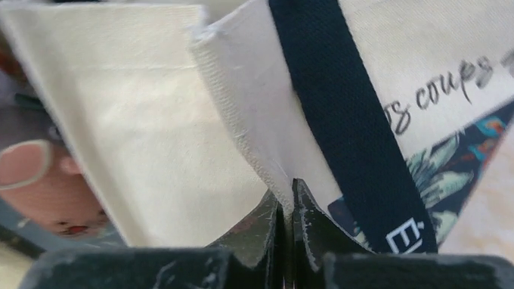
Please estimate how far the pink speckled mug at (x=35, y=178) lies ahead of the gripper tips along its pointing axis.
5.6 cm.

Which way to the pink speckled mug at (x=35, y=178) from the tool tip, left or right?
Left.

